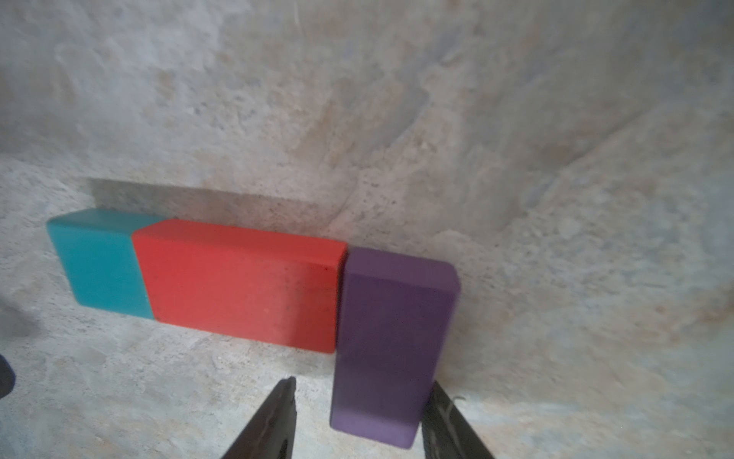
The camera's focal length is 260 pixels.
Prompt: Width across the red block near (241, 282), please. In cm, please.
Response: 3.2

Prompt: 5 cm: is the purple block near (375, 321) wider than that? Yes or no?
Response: no

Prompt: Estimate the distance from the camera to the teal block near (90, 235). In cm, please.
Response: 7.6

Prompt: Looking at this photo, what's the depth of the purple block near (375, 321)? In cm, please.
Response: 7.0

